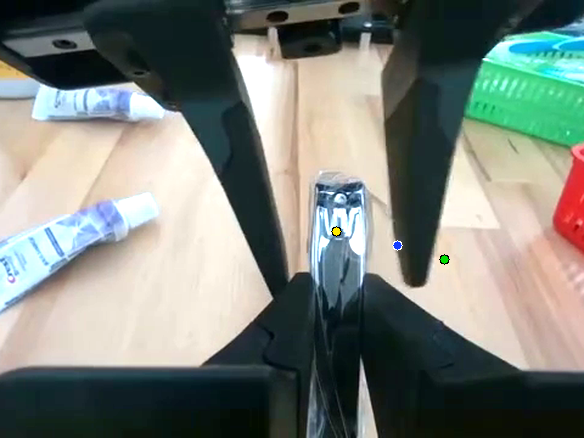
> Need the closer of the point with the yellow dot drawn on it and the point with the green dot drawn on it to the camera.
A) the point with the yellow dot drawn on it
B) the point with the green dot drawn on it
A) the point with the yellow dot drawn on it
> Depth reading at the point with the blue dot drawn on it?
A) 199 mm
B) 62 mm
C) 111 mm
C) 111 mm
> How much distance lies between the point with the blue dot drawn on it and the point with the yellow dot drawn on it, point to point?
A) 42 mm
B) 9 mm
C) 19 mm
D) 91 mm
C) 19 mm
